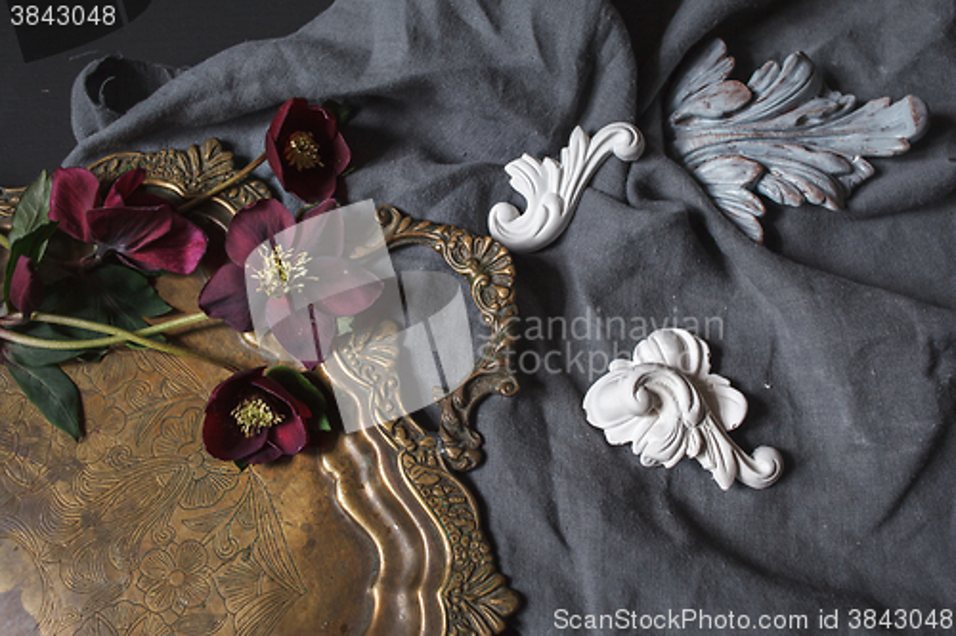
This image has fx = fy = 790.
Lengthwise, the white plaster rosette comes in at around 7 cm.
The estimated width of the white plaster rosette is 5 cm.
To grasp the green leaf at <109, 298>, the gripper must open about 3 cm.
